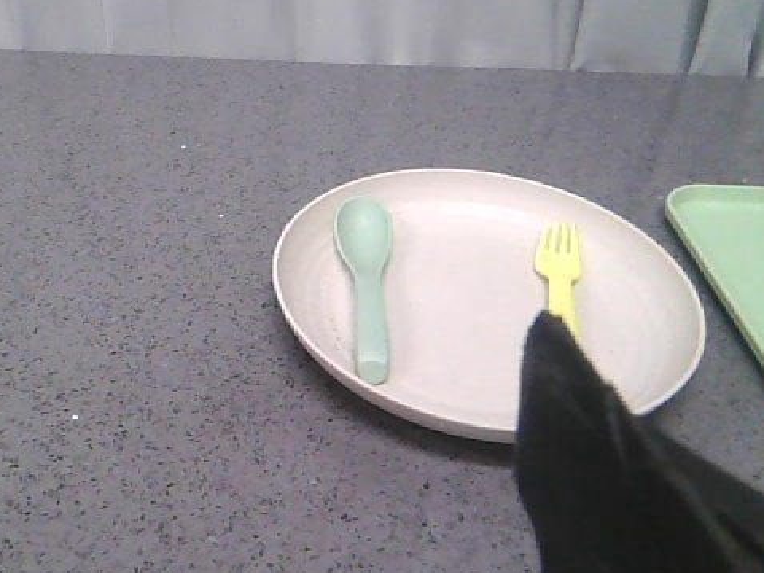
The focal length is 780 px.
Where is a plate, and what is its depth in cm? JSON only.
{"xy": [465, 290], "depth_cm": 45.7}
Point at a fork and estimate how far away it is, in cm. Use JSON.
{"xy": [557, 258], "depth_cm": 46.6}
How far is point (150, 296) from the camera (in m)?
0.454
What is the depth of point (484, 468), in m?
0.357
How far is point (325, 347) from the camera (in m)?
0.407
